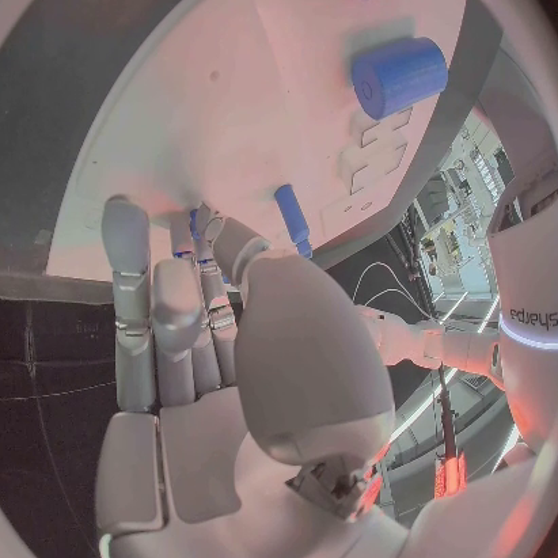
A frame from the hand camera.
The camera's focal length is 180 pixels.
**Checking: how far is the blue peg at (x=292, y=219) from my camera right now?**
0.140 m

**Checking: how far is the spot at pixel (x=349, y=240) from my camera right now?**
0.494 m

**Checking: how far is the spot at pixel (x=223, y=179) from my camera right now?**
0.125 m

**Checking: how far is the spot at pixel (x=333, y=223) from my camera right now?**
0.298 m

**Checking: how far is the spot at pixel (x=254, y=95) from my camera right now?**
0.081 m

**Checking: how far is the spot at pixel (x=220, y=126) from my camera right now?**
0.088 m

